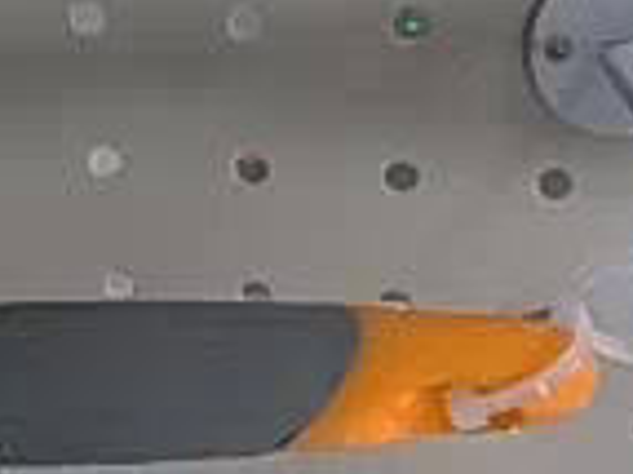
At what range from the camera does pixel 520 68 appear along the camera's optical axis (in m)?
0.17

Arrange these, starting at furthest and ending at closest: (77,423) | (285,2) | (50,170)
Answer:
1. (50,170)
2. (285,2)
3. (77,423)

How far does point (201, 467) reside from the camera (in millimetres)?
229

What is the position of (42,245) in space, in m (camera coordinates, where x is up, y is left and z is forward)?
(-0.002, 0.058, 0.202)

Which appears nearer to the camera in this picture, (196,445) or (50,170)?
(196,445)

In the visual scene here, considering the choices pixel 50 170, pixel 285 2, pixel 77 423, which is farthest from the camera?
pixel 50 170

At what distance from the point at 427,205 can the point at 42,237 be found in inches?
3.15

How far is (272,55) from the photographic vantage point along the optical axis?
177 millimetres

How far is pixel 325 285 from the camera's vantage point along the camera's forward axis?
201 millimetres

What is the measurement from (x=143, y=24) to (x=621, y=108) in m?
0.09

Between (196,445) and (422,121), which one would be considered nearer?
(196,445)

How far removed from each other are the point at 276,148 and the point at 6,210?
5.9cm

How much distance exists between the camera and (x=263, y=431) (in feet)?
0.30

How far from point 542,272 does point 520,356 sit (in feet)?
0.33

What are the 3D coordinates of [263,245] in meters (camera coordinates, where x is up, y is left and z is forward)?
(-0.002, 0.011, 0.197)

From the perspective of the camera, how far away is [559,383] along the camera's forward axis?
9.8 centimetres

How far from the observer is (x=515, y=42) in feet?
0.56

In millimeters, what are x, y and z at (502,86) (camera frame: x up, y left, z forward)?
(27, -33, 176)

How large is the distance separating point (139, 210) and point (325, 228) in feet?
0.12

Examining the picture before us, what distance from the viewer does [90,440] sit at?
0.09 meters

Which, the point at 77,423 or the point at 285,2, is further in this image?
the point at 285,2

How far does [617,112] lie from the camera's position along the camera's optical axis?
0.17 meters

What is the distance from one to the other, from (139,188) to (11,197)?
0.03m
